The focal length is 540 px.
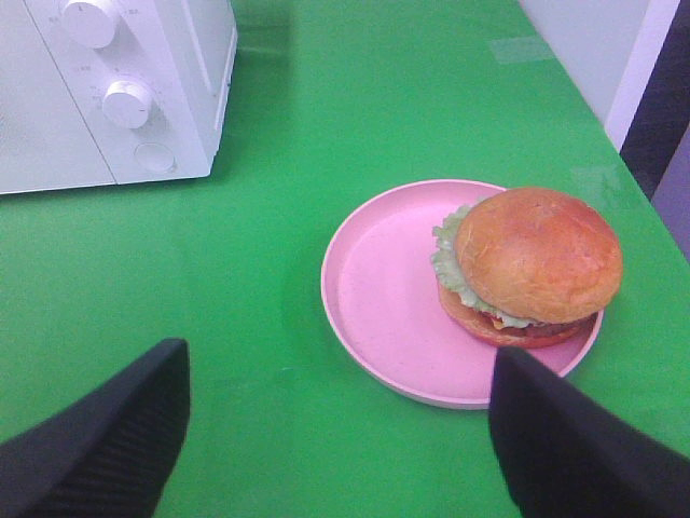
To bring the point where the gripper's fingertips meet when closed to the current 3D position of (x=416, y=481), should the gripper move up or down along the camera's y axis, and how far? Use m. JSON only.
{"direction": "down", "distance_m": 0.118}

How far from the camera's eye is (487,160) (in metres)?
0.529

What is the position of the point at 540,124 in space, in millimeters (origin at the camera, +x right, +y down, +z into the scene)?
(202, -118, 561)

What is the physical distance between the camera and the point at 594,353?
0.384 meters

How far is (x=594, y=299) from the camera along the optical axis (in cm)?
31.4

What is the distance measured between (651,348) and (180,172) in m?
0.416

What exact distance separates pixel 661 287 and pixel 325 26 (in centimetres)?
52.8

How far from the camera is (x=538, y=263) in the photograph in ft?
1.060

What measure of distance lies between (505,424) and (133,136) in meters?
0.443

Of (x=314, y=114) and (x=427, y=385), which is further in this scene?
(x=314, y=114)

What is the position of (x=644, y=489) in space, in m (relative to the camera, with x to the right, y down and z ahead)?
(0.038, 0.032, 0.069)

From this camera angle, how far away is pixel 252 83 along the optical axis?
0.651 meters

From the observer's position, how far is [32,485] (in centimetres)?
6.3

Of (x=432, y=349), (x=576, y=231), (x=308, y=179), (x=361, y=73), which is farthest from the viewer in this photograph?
(x=361, y=73)

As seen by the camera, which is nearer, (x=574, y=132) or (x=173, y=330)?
(x=173, y=330)

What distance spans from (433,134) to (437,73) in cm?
11.5

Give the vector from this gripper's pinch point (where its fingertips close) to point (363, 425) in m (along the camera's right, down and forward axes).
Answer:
(0.012, 0.093, 0.241)

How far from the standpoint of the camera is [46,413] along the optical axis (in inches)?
15.08

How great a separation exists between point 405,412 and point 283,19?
58.8 cm

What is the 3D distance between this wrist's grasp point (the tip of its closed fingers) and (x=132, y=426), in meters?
0.048

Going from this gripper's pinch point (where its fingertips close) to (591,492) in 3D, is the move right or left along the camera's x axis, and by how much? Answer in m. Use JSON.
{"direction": "right", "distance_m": 0.037}

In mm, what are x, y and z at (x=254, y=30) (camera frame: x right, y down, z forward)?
(-123, -283, 738)

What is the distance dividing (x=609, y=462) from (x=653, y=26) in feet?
1.681

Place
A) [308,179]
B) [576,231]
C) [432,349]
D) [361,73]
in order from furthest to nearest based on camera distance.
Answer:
1. [361,73]
2. [308,179]
3. [432,349]
4. [576,231]

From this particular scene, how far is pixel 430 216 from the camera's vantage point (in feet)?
1.575

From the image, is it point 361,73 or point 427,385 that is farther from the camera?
point 361,73

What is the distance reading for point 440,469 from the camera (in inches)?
13.32
